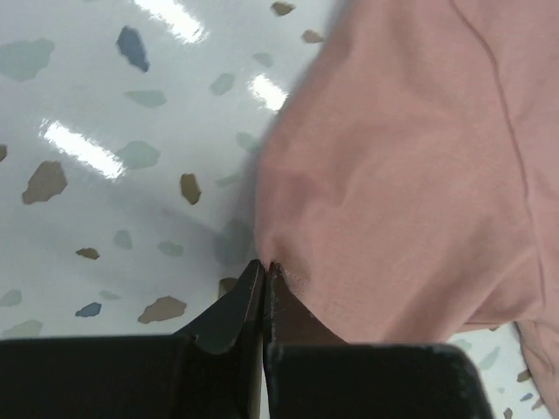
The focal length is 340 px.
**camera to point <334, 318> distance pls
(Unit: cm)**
18.4

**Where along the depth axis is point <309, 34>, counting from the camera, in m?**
0.142

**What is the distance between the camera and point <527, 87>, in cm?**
17.3

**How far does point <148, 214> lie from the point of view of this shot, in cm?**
14.6

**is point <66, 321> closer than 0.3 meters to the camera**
yes

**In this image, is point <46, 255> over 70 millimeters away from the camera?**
yes

